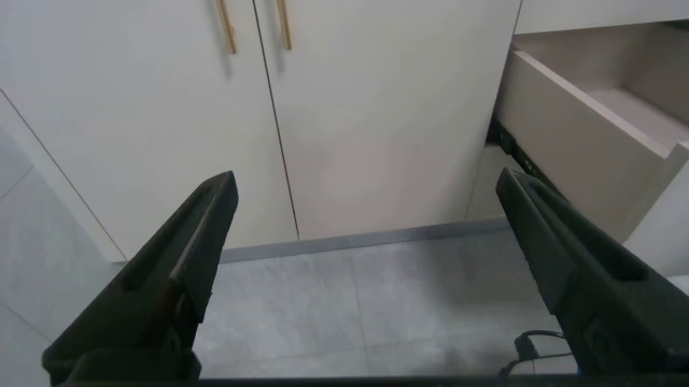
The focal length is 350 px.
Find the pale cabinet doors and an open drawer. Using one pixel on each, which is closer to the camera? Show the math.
Pale cabinet doors: pixel (376, 108), depth ≈ 63.8 cm
Open drawer: pixel (582, 128), depth ≈ 48.1 cm
Compare the depths: 48.1 < 63.8
Answer: open drawer
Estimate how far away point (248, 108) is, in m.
0.601
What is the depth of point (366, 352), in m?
0.778
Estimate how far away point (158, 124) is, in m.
0.594
